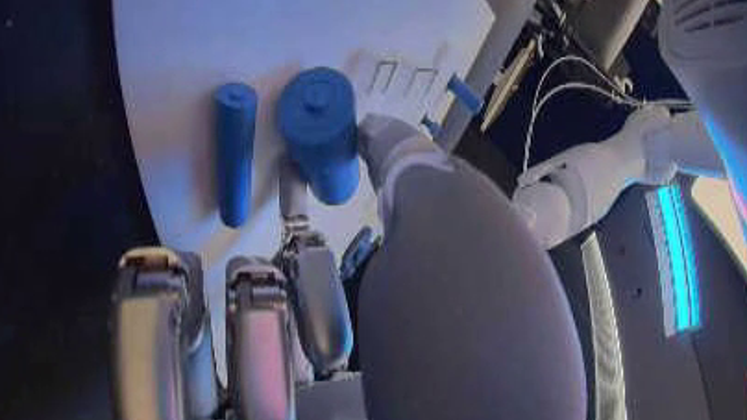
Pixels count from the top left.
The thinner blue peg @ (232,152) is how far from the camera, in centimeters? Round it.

About 8cm.

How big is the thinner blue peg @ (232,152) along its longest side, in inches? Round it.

Around 2in, longest side.

